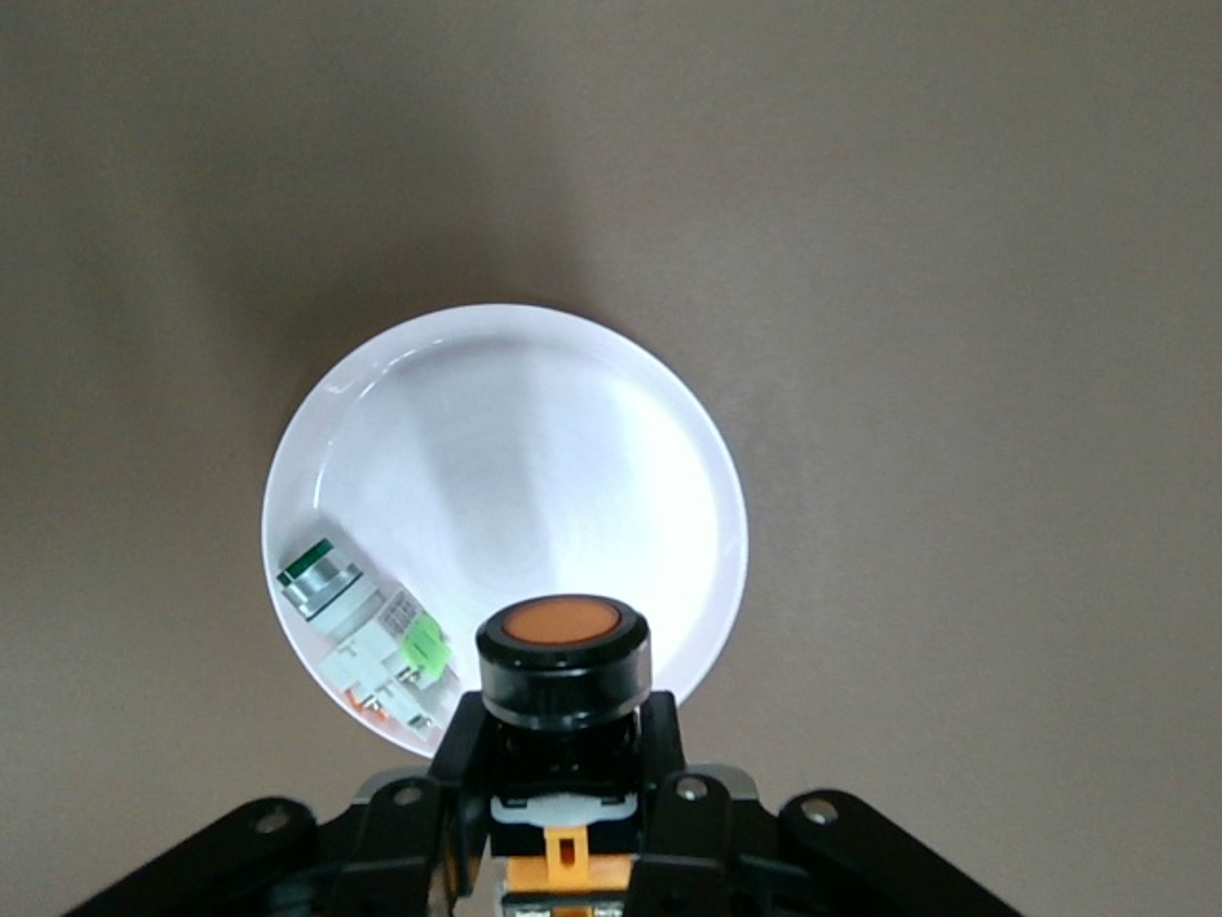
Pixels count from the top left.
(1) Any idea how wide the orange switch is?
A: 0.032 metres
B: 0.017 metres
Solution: A: 0.032 metres
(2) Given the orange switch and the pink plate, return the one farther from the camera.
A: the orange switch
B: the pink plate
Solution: B: the pink plate
